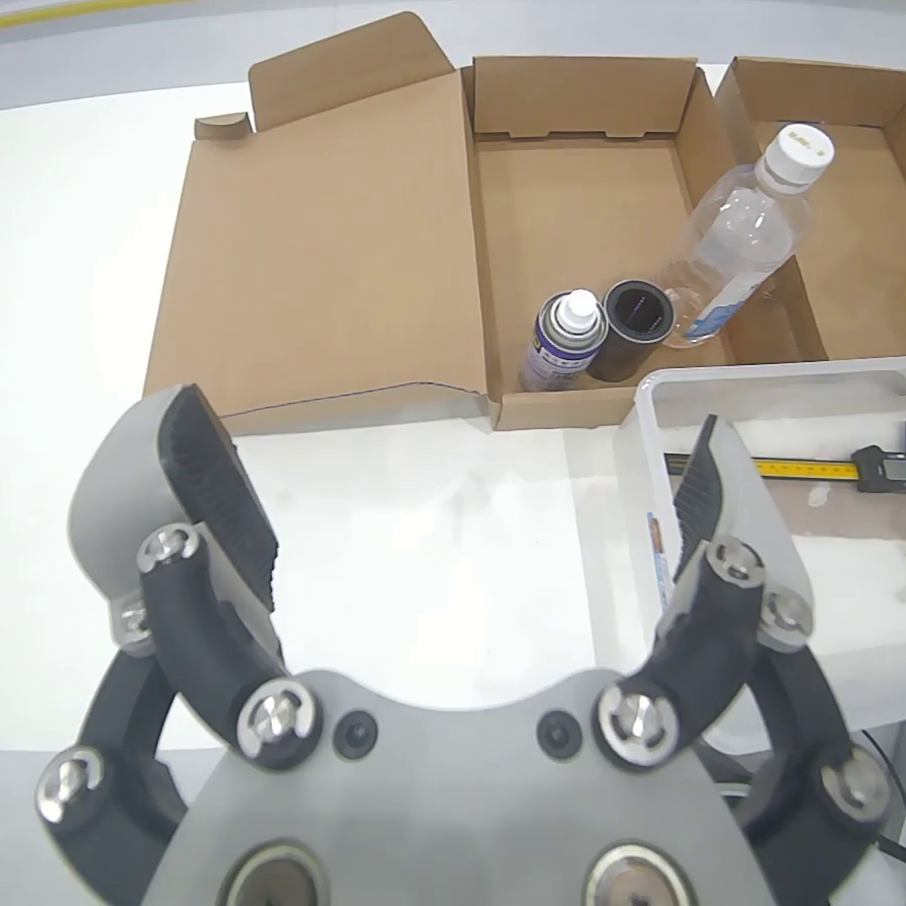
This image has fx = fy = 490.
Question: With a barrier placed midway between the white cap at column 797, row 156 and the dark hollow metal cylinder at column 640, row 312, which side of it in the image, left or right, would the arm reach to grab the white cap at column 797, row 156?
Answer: Right.

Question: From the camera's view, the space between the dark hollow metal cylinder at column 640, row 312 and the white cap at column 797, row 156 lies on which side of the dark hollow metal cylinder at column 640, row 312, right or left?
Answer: Right.

